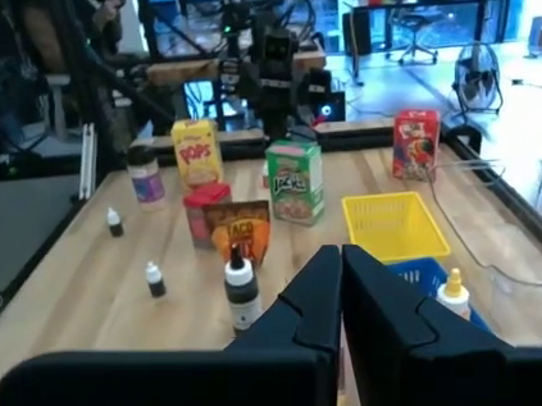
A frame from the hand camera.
Tell me the distance from the viewpoint to point 520,35. Use centimetres.
410.7 cm from the camera.

More than 110 cm between the camera and point 50,343? (Y/N)
N

Tell me the distance from the viewpoint to point 381,36. Use centimetres.
About 413.1 cm from the camera.

delta depth point 303,131 vs point 256,267 (centimetres)?
Roughly 29.9 cm farther from the camera.

Distance of point 167,316 from the lens (centimetres)?
It's about 51.6 cm away.

What's the range from the camera to point 473,103 (centimetres)?
About 303.3 cm.

What is the distance between point 303,131 and point 381,36, measured point to point (centimetres)?
roughly 376.4 cm

